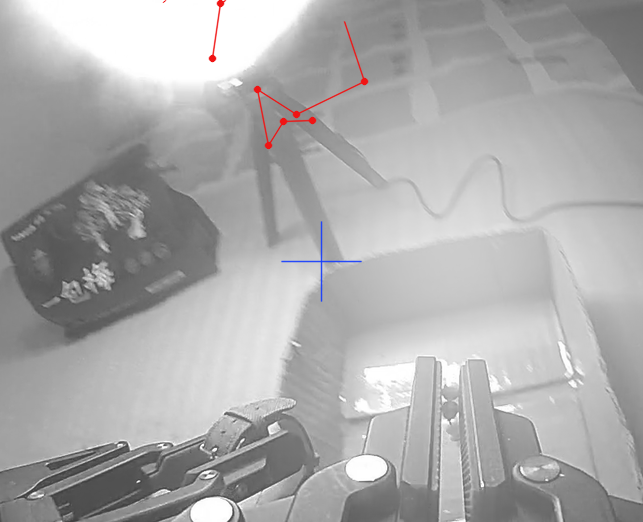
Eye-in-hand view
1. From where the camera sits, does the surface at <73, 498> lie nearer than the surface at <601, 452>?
yes
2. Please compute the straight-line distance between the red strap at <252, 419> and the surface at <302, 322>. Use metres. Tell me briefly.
About 0.13 metres, straight-line.
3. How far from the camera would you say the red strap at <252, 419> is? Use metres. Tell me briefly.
0.20 metres, roughly.
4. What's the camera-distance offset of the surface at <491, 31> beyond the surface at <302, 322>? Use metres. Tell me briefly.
Approximately 0.38 metres.
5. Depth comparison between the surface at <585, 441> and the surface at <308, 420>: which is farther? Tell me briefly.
I think the surface at <308, 420>.
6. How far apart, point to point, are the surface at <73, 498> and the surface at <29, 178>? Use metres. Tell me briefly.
It's about 0.89 metres.
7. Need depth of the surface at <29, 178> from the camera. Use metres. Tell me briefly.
Looks like 0.86 metres.
